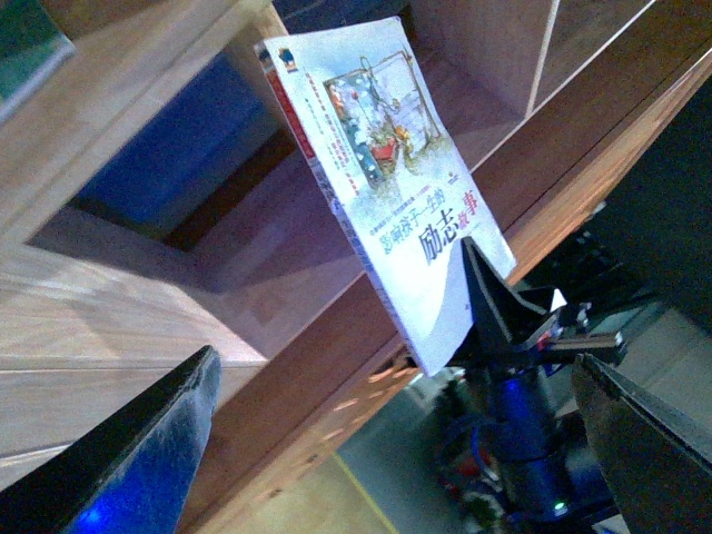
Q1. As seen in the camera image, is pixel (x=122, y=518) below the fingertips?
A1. yes

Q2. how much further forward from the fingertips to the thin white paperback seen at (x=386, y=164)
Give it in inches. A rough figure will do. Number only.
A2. 7

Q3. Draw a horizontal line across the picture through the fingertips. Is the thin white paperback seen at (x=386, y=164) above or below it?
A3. above

